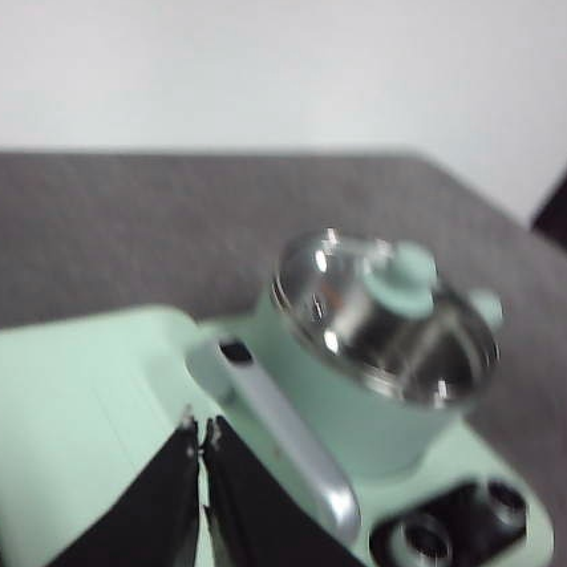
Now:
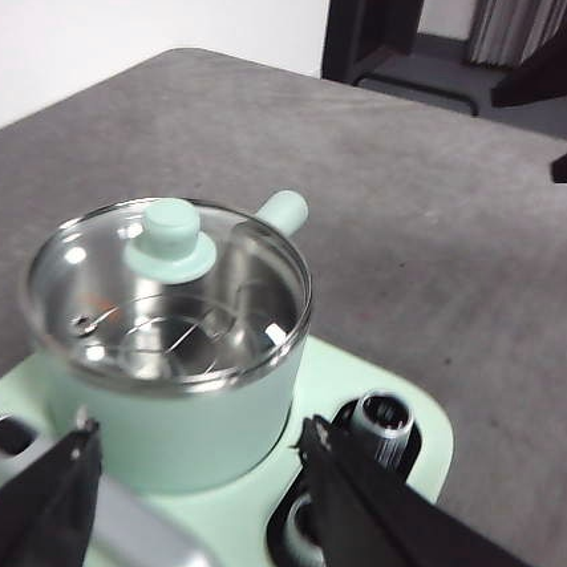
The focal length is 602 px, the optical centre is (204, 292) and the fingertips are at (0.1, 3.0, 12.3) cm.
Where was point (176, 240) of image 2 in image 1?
[413, 281]
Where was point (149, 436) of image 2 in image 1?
[324, 402]
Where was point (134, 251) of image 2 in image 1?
[371, 276]
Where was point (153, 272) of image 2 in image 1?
[381, 297]
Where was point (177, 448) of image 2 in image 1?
[335, 425]
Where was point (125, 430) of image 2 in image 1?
[310, 389]
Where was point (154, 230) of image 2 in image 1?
[399, 265]
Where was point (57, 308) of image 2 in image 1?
[294, 286]
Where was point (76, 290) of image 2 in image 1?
[316, 280]
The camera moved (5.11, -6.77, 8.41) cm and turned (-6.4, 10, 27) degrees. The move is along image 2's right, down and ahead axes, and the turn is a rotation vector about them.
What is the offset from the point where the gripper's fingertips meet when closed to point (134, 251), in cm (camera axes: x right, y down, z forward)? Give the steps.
Same point in image 1: (371, 276)
Lens distortion: small
With the camera's turn undone = (371, 276) rotated by (6.4, -10, -27) degrees = (227, 163)
Disparity in x = 227 - 134 = 93 px
Pixels from centre = 227 - 204 = 23 px
Depth = (focal length · move right - pixels from centre · move ahead) / disparity = (602 · 5.11 - 23 · 8.41) / 93 = (3076.22 - 193.43) / 93 = 2882.79 / 93 = 31.0 cm
Right of the camera = (x - centre x) · depth / focal length = (134 - 204) · 31.0 / 602 = -3.6 cm
Down from the camera = (y - centre y) · depth / focal length = (251 - 292) · 31.0 / 602 = -2.1 cm
Offset = (right, down, depth) - fingertips = (-3.6, -2.1, 31.0) - (0.1, 3.0, 12.3) = (-3.7, -5.1, 18.7) cm
Would closing now pinch that exact spot? no
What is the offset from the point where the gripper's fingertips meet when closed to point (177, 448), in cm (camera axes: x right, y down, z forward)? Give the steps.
Same point in image 1: (335, 425)
Lens distortion: small
With the camera's turn undone = (335, 425) rotated by (6.4, -10, -27) degrees = (259, 309)
Disparity in y = 309 - 448 = -139 px
Pixels from centre = 309 - 292 = 17 px
Depth = (focal length · move down - pixels from centre · move ahead) / disparity = (602 · (-6.77) - 17 · 8.41) / (-139) = (-4075.54 - 142.97) / (-139) = -4218.51 / (-139) = 30.3 cm
Right of the camera = (x - centre x) · depth / focal length = (177 - 204) · 30.3 / 602 = -1.4 cm
Down from the camera = (y - centre y) · depth / focal length = (448 - 292) · 30.3 / 602 = 7.9 cm
Offset = (right, down, depth) - fingertips = (-1.4, 7.9, 30.3) - (0.1, 3.0, 12.3) = (-1.5, 4.9, 18.0) cm
Would closing now pinch that exact spot? no
